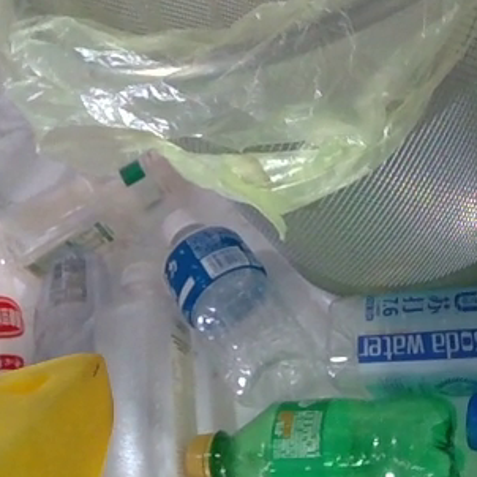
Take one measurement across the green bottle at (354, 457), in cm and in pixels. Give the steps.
Real size ≈ 15.9 cm
Opposite edges: (185, 465), (456, 453)
Size in the image = sqrt((456 - 185)^2 + (465 - 453)^2) = 271 px
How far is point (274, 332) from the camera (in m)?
0.40
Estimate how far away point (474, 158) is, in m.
0.29
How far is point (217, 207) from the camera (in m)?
0.53
